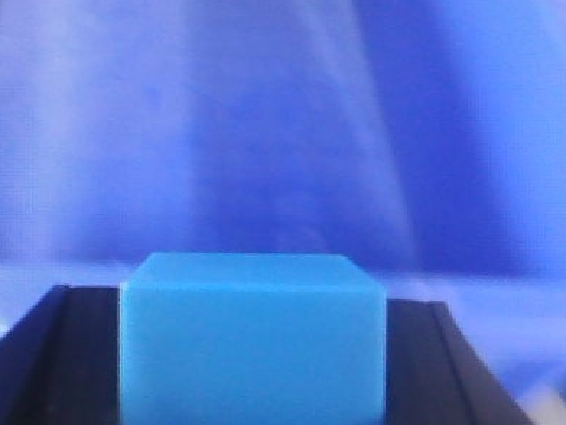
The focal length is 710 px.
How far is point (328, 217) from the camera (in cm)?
44.3
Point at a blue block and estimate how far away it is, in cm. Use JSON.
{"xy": [253, 353], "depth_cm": 8.9}
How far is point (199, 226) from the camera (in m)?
0.423
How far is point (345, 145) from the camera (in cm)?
48.5
